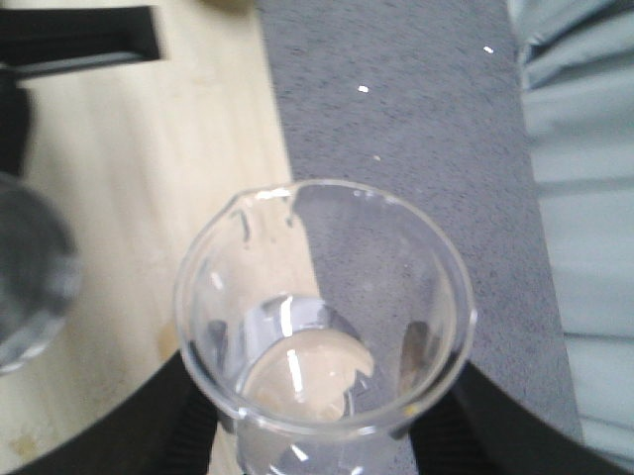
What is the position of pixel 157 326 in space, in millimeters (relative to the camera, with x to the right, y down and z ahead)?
(-94, 57, 281)

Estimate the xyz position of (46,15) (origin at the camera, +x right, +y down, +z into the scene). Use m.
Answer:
(-0.081, -0.063, 0.144)

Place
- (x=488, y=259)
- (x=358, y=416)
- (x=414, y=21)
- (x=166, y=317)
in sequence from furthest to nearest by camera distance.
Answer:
1. (x=488, y=259)
2. (x=414, y=21)
3. (x=166, y=317)
4. (x=358, y=416)

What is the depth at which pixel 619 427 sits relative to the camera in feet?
1.896

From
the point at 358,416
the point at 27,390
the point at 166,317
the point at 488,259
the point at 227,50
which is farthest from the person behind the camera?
the point at 488,259

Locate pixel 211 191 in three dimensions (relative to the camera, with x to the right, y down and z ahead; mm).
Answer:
(-68, -22, 303)

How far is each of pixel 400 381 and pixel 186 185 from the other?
0.693 feet

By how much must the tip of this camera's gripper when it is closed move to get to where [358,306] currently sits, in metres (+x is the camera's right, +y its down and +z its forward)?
(0.009, -0.012, 0.004)

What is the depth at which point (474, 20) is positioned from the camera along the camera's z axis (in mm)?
488

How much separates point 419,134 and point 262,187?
0.185 meters

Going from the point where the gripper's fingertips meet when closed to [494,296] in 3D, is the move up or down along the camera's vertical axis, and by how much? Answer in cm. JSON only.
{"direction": "down", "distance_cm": 4.0}

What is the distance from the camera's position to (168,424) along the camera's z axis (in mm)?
74

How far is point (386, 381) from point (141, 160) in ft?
0.729

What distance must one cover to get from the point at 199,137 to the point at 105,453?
25.2 cm

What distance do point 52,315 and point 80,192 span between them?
0.509 feet

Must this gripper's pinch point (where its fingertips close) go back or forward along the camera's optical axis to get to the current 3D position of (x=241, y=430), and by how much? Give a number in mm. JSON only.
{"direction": "back", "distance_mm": 27}

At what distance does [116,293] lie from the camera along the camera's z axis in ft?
0.882

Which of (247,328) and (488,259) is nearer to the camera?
(247,328)

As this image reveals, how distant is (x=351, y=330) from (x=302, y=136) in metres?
0.262

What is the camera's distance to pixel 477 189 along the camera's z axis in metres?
0.493

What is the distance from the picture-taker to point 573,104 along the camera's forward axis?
49.6cm

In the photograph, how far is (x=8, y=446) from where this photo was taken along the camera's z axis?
0.236 m

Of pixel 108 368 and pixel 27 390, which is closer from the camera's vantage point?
pixel 27 390

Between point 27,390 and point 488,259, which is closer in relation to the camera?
point 27,390

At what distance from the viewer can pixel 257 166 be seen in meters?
0.321

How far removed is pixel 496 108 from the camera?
0.512m

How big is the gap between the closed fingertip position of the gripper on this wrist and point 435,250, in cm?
3.8
